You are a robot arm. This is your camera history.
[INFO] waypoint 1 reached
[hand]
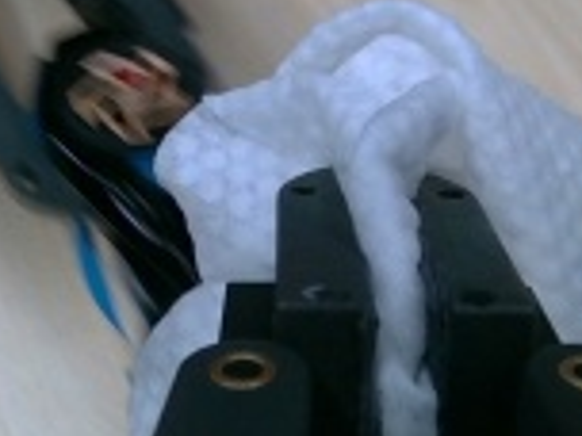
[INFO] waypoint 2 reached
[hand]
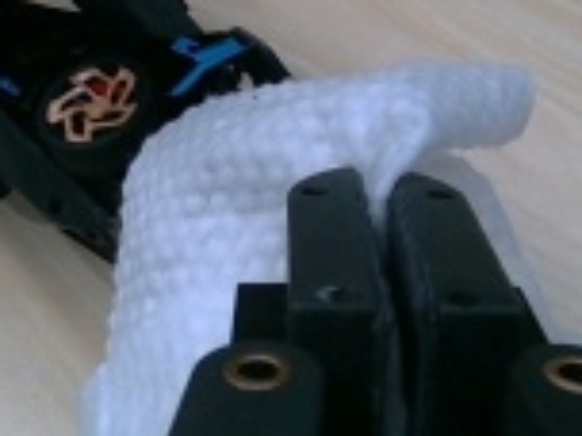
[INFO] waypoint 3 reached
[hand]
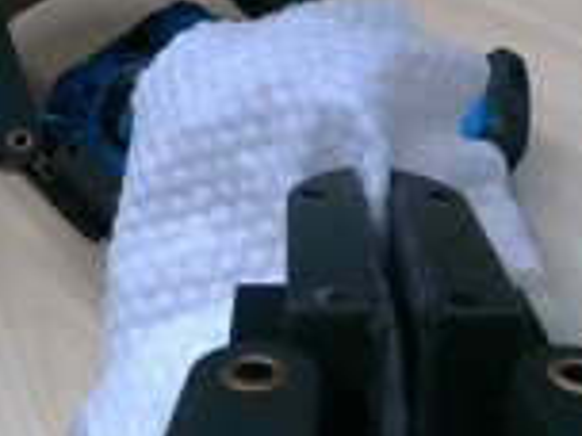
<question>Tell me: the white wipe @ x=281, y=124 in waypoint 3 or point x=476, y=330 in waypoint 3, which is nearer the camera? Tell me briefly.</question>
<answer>Point x=476, y=330 in waypoint 3, I think.</answer>
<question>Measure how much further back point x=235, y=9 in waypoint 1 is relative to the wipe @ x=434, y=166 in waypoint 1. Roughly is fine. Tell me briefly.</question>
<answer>by 12 centimeters</answer>
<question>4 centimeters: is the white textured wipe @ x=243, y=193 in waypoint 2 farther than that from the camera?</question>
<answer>yes</answer>
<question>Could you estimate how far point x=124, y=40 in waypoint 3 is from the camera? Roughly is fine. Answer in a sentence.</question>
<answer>I'd estimate 24 centimeters.</answer>
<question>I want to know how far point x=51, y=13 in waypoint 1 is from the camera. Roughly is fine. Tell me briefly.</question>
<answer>Close to 22 centimeters.</answer>
